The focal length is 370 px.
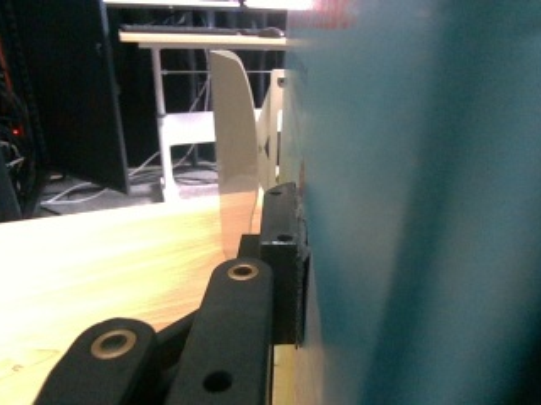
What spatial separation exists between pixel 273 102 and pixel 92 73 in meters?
1.356

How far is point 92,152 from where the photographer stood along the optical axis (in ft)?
5.219

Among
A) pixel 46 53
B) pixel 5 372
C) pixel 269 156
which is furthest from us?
pixel 46 53

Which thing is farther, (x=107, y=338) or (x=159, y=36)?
(x=159, y=36)

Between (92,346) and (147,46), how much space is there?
1353 millimetres

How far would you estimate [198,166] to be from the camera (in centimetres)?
209.6

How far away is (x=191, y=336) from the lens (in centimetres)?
6.3

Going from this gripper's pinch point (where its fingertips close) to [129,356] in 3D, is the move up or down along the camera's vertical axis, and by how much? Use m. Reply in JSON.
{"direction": "down", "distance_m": 0.018}

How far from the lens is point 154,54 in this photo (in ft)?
5.112

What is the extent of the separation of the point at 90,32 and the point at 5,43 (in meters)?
0.516

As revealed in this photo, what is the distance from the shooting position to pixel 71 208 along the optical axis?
5.499 ft

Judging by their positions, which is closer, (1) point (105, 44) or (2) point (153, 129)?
(1) point (105, 44)

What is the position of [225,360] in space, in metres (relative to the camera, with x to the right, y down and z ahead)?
(-0.007, 0.025, 0.058)

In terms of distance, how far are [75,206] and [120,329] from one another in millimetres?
1848

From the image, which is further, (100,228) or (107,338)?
(100,228)

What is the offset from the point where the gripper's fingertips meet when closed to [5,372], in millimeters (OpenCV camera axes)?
(-169, 92, 106)

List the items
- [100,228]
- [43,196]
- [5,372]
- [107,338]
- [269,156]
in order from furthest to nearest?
[43,196], [100,228], [269,156], [5,372], [107,338]

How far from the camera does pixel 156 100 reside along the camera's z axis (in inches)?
64.63

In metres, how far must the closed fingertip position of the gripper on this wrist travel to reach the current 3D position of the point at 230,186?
0.156

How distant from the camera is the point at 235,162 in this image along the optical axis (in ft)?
0.774

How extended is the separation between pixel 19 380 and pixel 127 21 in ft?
5.323

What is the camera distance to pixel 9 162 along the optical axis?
137.1 centimetres

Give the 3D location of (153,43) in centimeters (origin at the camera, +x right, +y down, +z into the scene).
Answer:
(-39.5, -53.8, 124.6)

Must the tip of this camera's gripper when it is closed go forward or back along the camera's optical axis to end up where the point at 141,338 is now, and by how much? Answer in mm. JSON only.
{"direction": "back", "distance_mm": 48}

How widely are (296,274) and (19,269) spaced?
0.998 feet

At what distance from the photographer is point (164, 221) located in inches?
15.09

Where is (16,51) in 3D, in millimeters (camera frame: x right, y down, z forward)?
(-1075, -641, 1578)
